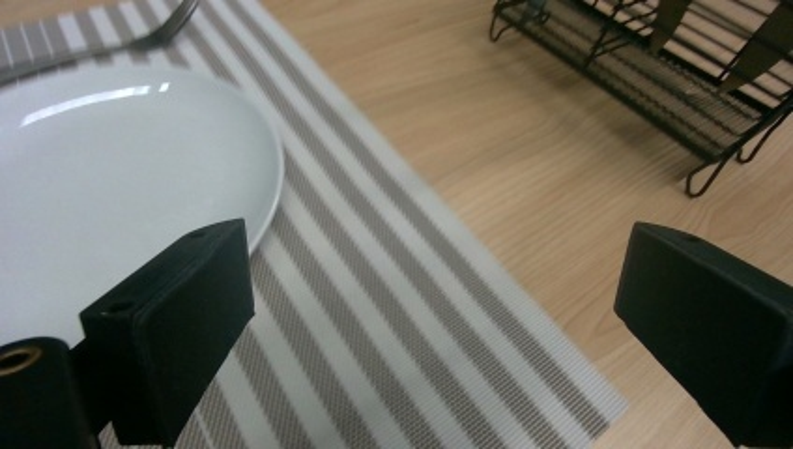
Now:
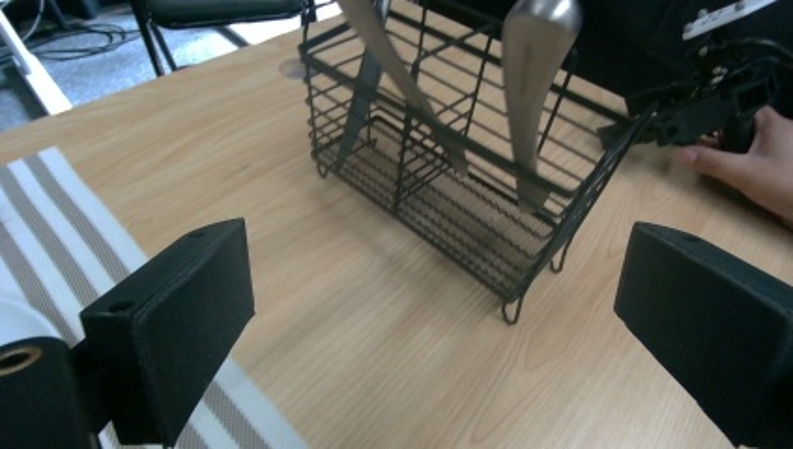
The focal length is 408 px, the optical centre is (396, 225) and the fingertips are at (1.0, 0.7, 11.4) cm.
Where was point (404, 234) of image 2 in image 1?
[581, 100]
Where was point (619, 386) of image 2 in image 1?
out of view
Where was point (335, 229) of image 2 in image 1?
[508, 85]
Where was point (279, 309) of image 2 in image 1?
[455, 141]
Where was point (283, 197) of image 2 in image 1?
[454, 51]
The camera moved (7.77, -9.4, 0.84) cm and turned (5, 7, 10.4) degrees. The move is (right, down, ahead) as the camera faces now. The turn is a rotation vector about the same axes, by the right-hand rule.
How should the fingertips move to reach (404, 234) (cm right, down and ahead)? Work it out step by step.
Match in image 1: (581, 100)
Lens distortion: small
Without the rotation = (581, 100) rotated by (-5, -7, -10.4) degrees = (500, 118)
Disparity in y = 118 - 234 = -116 px
Pixels from centre = 118 - 225 = -107 px
Depth = (focal length * move down - pixels from centre * move ahead) / disparity = (408 * (-9.4) - (-107) * 0.84) / (-116) = (-3835.2 - (-89.88)) / (-116) = -3745.32 / (-116) = 32.3 cm
Right of the camera = (x - centre x) * depth / focal length = (404 - 396) * 32.3 / 408 = 0.6 cm
Down from the camera = (y - centre y) * depth / focal length = (234 - 225) * 32.3 / 408 = 0.7 cm
Offset = (right, down, depth) - fingertips = (0.6, 0.7, 32.3) - (1.0, 0.7, 11.4) = (-0.4, 0.0, 20.9) cm
Would closing now pinch that exact spot? no
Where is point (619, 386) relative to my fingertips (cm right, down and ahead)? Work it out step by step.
Match in image 1: out of view, so can't triangulate
Depth ~ 25.6 cm
Right of the camera ~ 14.2 cm
Down from the camera ~ 10.2 cm
Offset = (right, down, depth) - fingertips = (14.2, 10.2, 25.6) - (1.0, 0.7, 11.4) = (13.2, 9.5, 14.2) cm
Would closing now pinch that exact spot? no
